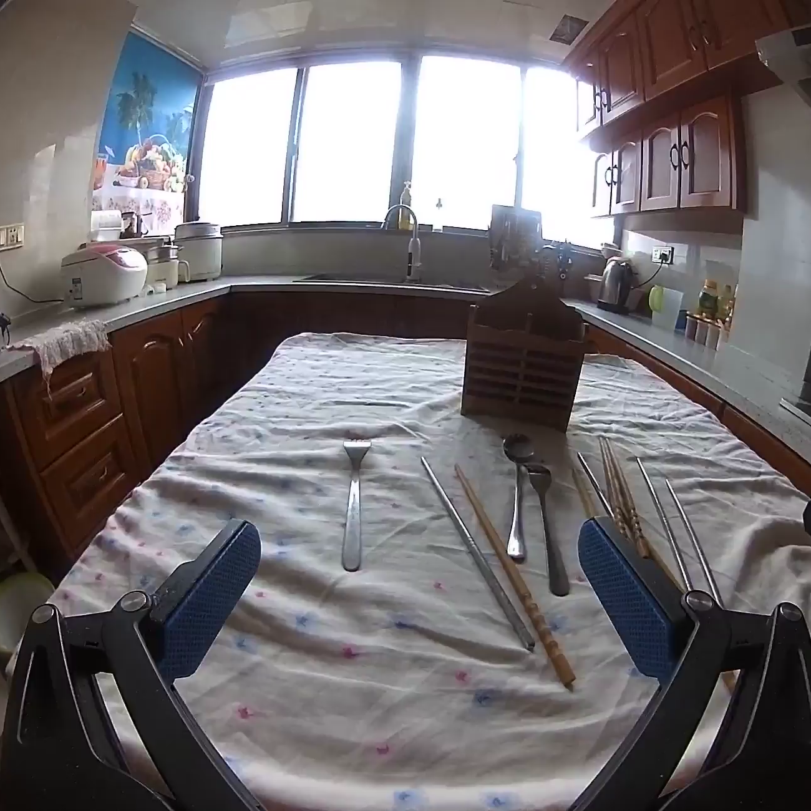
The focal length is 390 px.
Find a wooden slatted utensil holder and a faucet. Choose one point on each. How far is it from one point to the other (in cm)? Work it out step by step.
Wooden slatted utensil holder: pixel (527, 344), depth ≈ 44.6 cm
Faucet: pixel (416, 243), depth ≈ 175.7 cm
Gap in the image plane ≈ 74.2 cm
Depth gap = 175.7 − 44.6 = 131.1 cm
Distance = √(gap in the image plane² + depth gap²) = √(74.2² + 131.1²) = 150.6 cm
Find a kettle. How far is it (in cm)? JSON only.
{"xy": [617, 280], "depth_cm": 142.9}
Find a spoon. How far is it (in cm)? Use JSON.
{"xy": [516, 446], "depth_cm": 40.3}
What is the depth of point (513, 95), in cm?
168.1
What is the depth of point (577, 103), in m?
1.493
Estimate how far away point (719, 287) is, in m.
1.114
